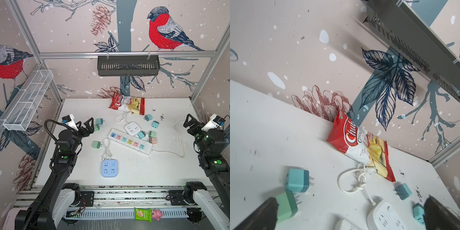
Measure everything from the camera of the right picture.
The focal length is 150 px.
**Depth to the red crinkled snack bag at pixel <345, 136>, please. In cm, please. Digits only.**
47.6

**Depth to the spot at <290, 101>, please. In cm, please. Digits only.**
55.2

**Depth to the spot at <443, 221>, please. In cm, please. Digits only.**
7.1

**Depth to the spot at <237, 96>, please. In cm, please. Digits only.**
42.9

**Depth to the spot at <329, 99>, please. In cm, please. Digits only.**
57.5

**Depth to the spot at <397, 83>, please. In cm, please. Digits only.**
58.4

